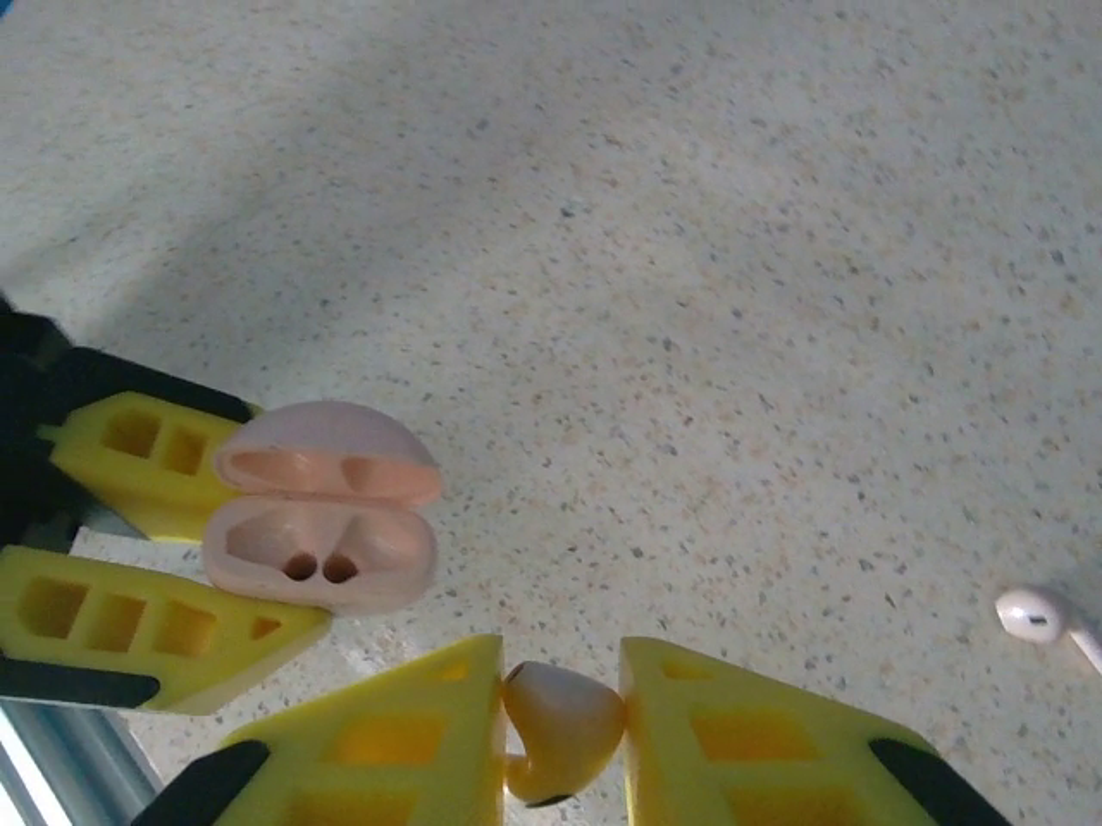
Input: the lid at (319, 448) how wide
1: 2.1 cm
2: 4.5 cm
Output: 1
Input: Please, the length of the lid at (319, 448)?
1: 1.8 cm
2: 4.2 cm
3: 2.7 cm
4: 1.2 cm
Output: 2
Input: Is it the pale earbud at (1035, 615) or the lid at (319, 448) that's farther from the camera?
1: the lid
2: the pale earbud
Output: 2
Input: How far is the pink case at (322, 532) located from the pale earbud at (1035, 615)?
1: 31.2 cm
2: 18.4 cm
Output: 2
